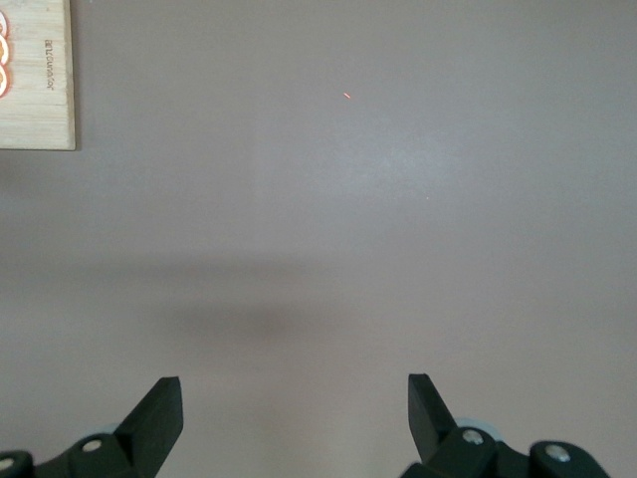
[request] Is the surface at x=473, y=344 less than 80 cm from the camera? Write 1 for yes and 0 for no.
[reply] 1
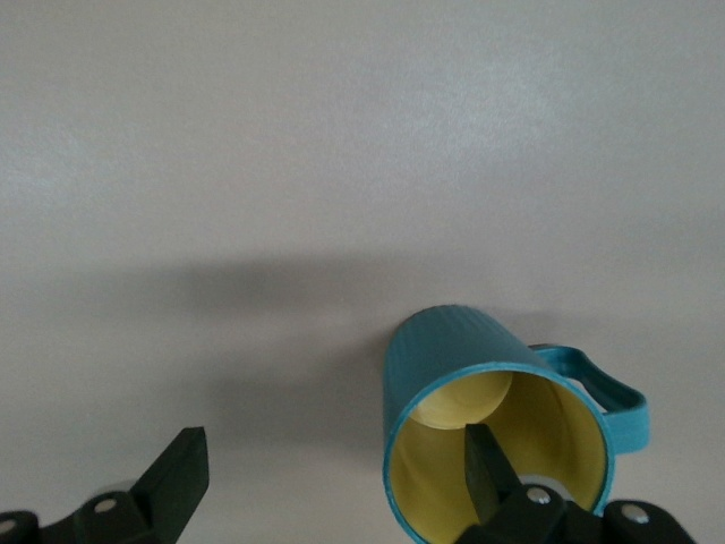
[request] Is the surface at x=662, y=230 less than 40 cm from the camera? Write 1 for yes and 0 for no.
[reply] 1
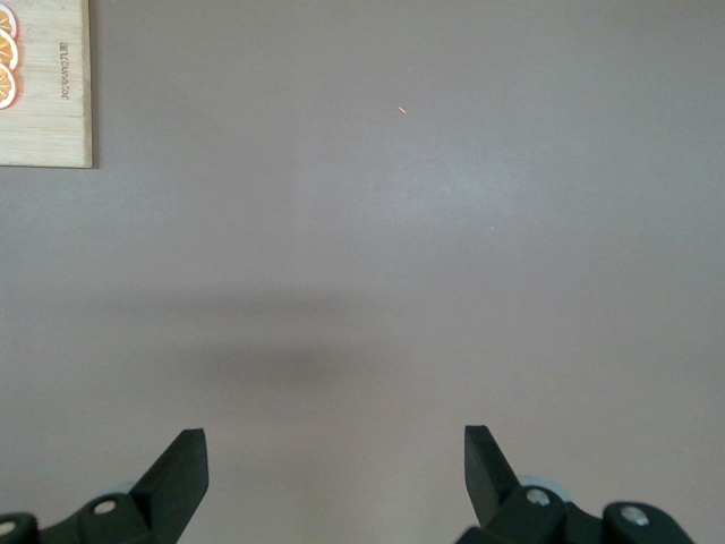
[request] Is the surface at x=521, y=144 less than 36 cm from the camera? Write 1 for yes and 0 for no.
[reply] 0
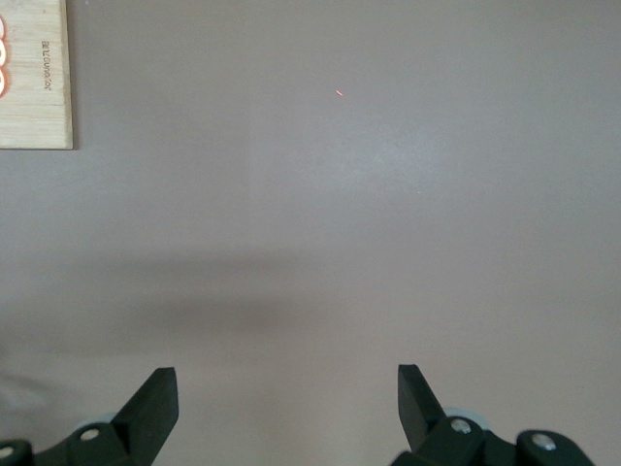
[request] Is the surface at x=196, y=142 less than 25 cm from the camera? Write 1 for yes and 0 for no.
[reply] 0
